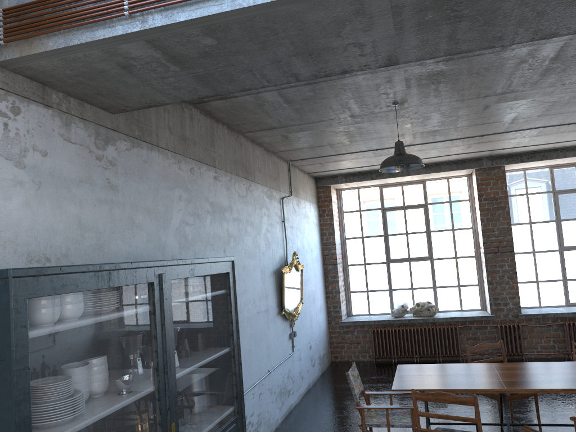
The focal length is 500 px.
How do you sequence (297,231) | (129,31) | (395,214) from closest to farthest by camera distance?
1. (129,31)
2. (297,231)
3. (395,214)

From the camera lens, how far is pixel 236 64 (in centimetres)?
299

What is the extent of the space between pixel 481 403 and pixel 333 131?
14.2 ft

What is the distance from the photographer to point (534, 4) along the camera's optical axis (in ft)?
8.26

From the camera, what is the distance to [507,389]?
4578 millimetres

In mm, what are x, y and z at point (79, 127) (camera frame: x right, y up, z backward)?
(-1406, 592, -3356)

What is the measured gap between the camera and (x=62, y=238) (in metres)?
3.10

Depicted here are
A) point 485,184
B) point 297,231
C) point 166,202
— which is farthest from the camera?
point 485,184

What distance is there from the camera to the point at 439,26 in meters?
2.68

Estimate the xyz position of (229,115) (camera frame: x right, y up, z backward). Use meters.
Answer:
(-0.66, 1.14, -5.64)

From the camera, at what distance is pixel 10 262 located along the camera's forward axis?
2698mm

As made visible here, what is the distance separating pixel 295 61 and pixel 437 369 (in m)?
3.97

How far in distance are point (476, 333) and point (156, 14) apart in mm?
9074

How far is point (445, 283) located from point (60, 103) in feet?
30.0

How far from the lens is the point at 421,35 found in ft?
9.12

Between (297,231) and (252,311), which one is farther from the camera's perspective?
(297,231)

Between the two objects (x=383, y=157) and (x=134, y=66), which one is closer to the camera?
(x=134, y=66)

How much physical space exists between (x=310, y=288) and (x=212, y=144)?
14.7 ft

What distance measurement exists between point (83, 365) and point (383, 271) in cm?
923

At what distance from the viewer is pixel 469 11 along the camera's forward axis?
8.32ft

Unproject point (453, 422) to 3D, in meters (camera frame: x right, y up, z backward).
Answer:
(2.10, -2.63, -6.36)

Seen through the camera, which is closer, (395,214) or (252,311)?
(252,311)

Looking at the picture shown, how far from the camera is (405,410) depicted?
5487 millimetres
